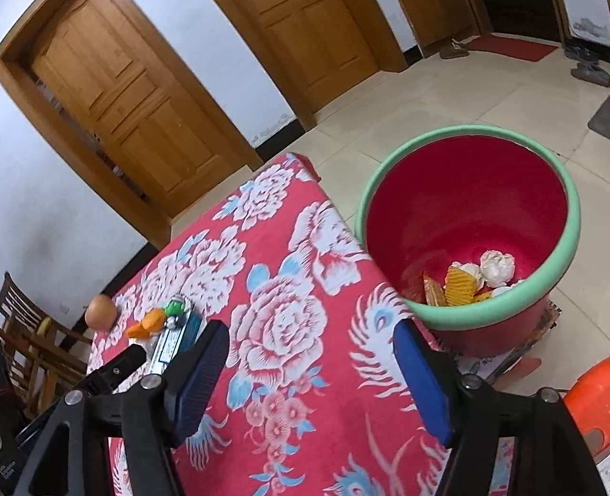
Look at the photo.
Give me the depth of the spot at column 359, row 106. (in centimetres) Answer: 175.0 centimetres
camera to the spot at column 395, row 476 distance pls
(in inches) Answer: 5.2 inches
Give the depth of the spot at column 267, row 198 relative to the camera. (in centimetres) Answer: 41.6 centimetres
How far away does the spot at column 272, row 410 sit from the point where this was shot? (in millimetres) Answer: 206 millimetres
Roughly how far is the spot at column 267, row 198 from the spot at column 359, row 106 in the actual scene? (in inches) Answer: 64.6 inches
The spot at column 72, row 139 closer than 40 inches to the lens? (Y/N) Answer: N
